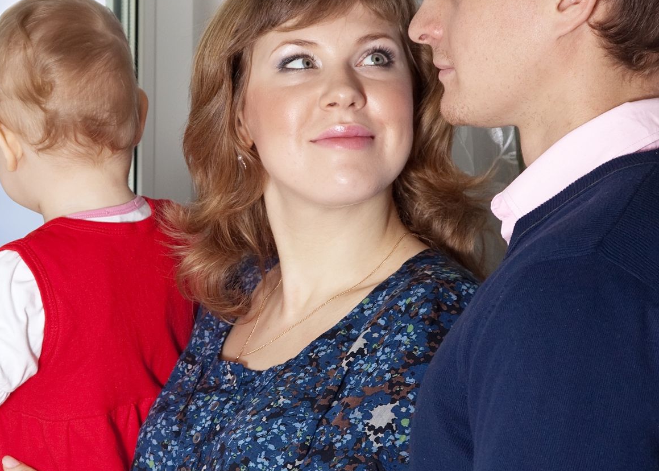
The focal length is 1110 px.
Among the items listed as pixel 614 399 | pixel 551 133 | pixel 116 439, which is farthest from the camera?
pixel 116 439

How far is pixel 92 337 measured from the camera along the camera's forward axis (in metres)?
1.33

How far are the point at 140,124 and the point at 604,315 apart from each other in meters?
0.88

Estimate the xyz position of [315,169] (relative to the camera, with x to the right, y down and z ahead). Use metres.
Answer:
(-0.02, -0.08, 1.30)

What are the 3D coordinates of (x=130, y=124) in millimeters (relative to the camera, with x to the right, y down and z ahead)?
(-256, -143, 1413)

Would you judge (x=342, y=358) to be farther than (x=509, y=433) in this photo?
Yes

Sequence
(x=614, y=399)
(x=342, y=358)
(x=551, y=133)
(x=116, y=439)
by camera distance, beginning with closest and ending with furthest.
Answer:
(x=614, y=399) < (x=551, y=133) < (x=342, y=358) < (x=116, y=439)

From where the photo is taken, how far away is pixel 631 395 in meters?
0.73

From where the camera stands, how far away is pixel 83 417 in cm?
136

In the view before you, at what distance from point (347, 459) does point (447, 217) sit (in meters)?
0.46

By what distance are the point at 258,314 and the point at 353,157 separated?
0.90 feet

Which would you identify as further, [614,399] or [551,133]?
[551,133]

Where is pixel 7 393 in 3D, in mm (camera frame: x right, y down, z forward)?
(-378, 186, 1275)

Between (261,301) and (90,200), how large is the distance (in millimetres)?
262

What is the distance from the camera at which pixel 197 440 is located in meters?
1.25

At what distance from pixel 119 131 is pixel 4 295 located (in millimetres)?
265

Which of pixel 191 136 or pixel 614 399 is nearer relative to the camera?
pixel 614 399

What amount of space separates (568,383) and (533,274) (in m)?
0.08

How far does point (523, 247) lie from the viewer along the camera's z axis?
0.83 metres

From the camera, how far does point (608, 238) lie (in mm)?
778

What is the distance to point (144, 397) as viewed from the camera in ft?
4.64

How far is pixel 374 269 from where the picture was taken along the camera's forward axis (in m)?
1.35

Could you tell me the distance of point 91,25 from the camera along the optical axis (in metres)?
1.38
